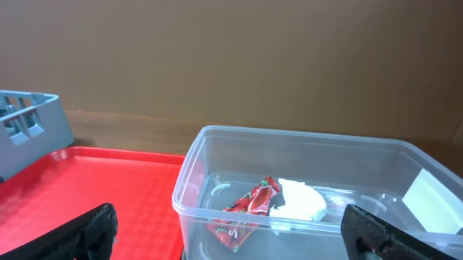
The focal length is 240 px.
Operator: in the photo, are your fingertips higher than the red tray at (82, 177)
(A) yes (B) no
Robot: (B)
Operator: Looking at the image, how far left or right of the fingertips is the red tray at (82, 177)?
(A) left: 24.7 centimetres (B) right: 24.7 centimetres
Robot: (A)
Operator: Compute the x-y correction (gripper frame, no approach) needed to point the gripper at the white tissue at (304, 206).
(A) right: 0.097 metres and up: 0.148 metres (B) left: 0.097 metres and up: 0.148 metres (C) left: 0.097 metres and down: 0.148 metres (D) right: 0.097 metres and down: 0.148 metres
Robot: (D)
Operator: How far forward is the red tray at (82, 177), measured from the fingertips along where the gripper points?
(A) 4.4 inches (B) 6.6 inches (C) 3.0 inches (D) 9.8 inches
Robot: (D)
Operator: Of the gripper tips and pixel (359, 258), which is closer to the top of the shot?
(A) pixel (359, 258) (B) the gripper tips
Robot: (B)
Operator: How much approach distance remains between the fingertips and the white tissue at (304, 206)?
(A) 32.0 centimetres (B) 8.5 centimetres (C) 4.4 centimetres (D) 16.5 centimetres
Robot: (D)
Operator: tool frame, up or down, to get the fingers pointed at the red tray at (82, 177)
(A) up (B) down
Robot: (B)
